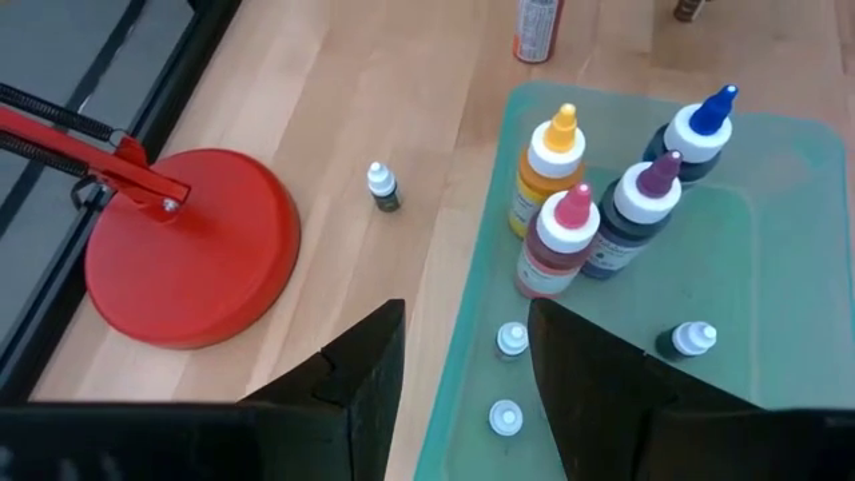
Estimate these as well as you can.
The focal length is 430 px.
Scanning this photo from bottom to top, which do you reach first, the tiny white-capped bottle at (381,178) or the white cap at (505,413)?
The white cap
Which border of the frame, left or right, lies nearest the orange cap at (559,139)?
Right
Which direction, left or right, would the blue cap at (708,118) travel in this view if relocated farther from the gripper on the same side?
Right
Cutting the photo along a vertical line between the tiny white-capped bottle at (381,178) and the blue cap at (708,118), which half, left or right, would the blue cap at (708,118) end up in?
Right
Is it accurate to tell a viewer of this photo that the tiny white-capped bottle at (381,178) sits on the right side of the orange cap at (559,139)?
No
